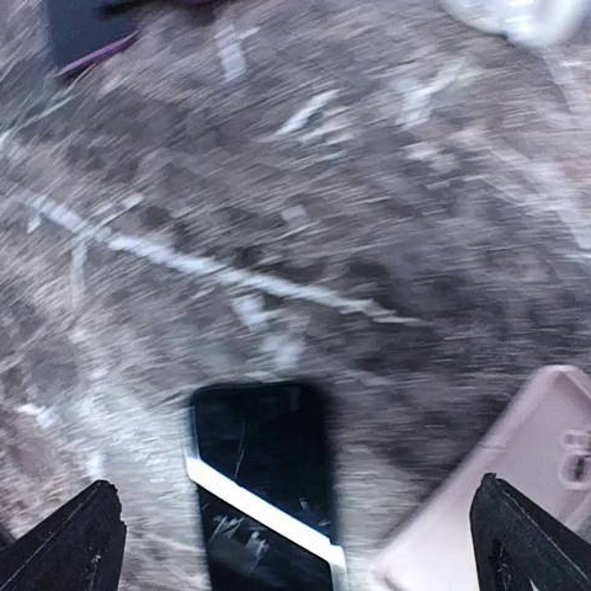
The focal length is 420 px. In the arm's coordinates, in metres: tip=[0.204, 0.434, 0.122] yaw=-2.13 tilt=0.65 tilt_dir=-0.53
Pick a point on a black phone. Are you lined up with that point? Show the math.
Black phone: at (257, 450)
Going straight down, the gripper lands at: (304, 447)
Gap right in the image ≈ -0.023 m
Gap up in the image ≈ -0.001 m
Image right, in the arm's axes = (cos(yaw), sin(yaw)) = (cos(-2.13), sin(-2.13)) = (-0.531, -0.848)
Image up, in the arm's axes = (-sin(yaw), cos(yaw)) = (0.848, -0.531)
Move = gap right × image right + gap up × image up = -0.023 × (-0.531, -0.848) + (-0.001) × (0.848, -0.531) = (0.011, 0.020) m
New position = tip + move = (0.204, 0.434) + (0.011, 0.020) = (0.215, 0.454) m
Length of the move = √(0.011² + 0.020²) = 0.023 m
Lined up (within 0.02 m)? 0.023 ≥ 0.02, so no
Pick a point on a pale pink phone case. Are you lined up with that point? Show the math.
Pale pink phone case: at (559, 442)
Going straight down, the gripper lands at: (304, 447)
Gap right in the image ≈ 0.140 m
Gap up in the image ≈ -0.008 m
Image right, in the arm's axes = (cos(yaw), sin(yaw)) = (cos(-2.13), sin(-2.13)) = (-0.531, -0.848)
Image up, in the arm's axes = (-sin(yaw), cos(yaw)) = (0.848, -0.531)
Move = gap right × image right + gap up × image up = 0.140 × (-0.531, -0.848) + (-0.008) × (0.848, -0.531) = (-0.081, -0.114) m
New position = tip + move = (0.204, 0.434) + (-0.081, -0.114) = (0.123, 0.320) m
Length of the move = √((-0.081)² + (-0.114)²) = 0.140 m
Lined up (within 0.02 m)? 0.140 ≥ 0.02, so no
